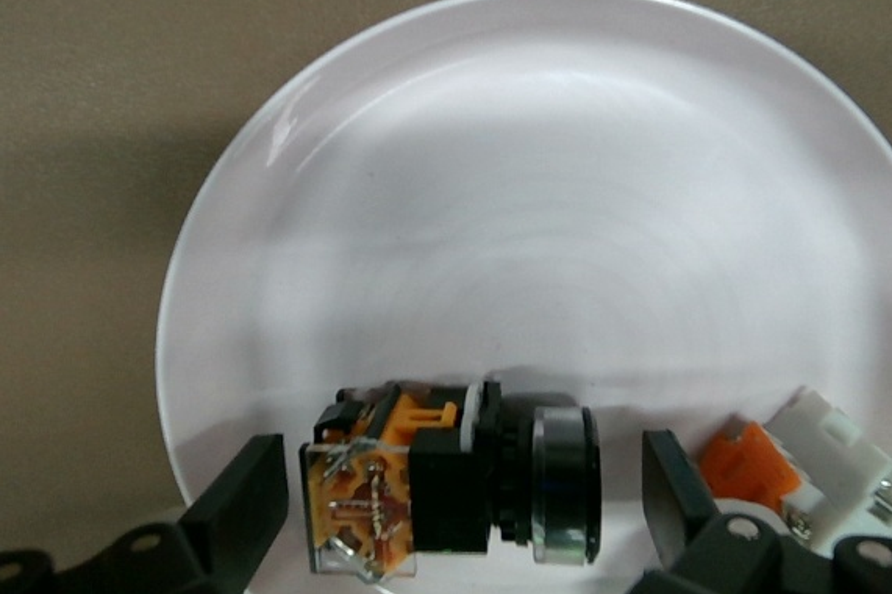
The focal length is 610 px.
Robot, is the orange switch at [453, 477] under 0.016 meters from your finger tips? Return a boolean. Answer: false
